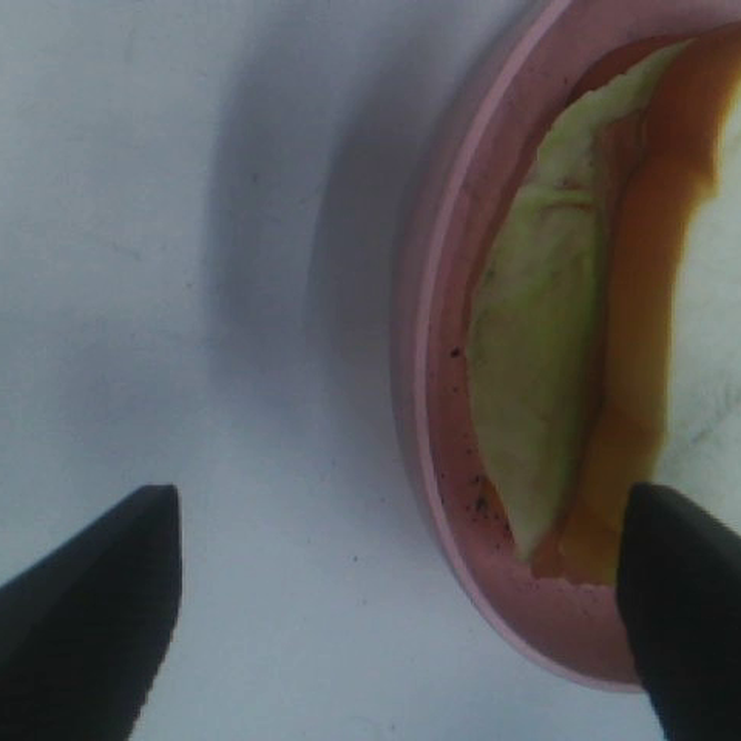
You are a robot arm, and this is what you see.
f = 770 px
Q: Do you know how far the fingertips are from the pink plate @ (x=564, y=625)? (Unit: cm)
A: 11.7
